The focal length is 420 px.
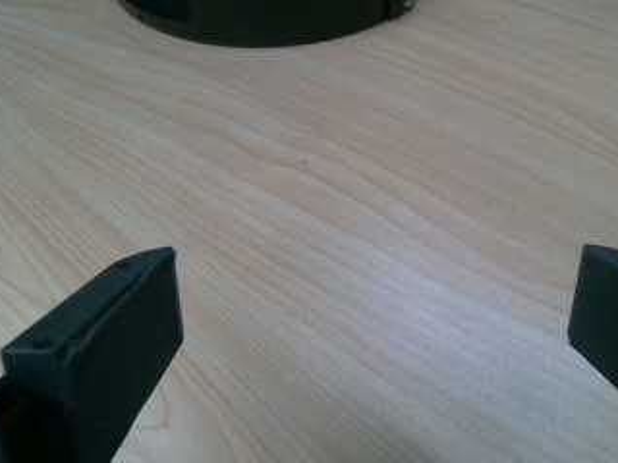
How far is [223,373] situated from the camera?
0.154 m

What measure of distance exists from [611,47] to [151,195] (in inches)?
11.87

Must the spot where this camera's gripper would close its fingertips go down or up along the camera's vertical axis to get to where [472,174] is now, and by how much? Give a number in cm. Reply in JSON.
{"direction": "up", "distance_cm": 3.5}

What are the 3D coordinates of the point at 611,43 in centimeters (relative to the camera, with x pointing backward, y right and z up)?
(-26.8, 20.3, 12.7)

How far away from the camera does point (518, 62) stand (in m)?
0.259

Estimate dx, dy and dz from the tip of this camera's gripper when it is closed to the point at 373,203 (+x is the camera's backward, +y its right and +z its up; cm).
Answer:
(-8.6, 1.5, 2.0)

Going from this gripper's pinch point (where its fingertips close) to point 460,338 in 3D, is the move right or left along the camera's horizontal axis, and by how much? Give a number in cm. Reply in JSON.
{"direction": "right", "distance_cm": 4.3}

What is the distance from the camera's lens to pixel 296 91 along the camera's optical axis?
9.72 inches

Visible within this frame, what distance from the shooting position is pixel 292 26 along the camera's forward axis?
0.261 meters

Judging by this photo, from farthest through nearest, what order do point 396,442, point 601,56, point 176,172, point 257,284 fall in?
1. point 601,56
2. point 176,172
3. point 257,284
4. point 396,442

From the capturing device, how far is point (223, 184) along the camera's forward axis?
0.207 meters

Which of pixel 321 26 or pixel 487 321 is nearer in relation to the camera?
pixel 487 321

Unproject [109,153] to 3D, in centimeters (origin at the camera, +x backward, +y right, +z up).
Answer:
(-22.1, -10.2, 4.0)

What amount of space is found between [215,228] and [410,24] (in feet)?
0.668

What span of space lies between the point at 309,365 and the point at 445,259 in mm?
74

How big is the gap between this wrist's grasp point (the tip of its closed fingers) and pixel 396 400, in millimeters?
65

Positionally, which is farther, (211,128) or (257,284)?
(211,128)

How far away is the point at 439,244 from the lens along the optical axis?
0.184 m

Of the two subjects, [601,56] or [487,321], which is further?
[601,56]

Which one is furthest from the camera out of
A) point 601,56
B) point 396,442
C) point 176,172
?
point 601,56

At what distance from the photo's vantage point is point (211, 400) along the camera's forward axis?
0.489 feet

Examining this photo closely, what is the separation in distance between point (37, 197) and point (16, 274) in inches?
1.69

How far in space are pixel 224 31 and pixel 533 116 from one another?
192mm

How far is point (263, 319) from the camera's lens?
16.6 cm

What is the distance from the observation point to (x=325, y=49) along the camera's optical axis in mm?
271

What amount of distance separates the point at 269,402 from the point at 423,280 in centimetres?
7.7

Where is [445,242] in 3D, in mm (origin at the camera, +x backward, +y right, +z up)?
(-184, 61, -5)
